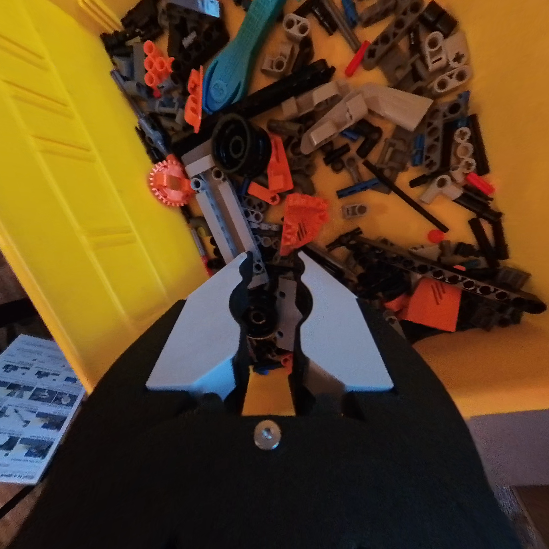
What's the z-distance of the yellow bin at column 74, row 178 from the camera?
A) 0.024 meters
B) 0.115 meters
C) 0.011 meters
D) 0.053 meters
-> B) 0.115 meters
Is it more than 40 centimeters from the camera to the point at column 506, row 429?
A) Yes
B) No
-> B) No
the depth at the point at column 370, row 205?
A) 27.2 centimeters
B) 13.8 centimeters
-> B) 13.8 centimeters
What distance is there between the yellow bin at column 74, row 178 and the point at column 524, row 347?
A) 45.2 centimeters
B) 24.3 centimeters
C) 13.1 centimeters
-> B) 24.3 centimeters
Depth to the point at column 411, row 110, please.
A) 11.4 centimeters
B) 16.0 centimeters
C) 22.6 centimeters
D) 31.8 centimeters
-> A) 11.4 centimeters
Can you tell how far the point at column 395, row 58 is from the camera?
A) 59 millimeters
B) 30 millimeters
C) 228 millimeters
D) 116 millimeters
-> D) 116 millimeters
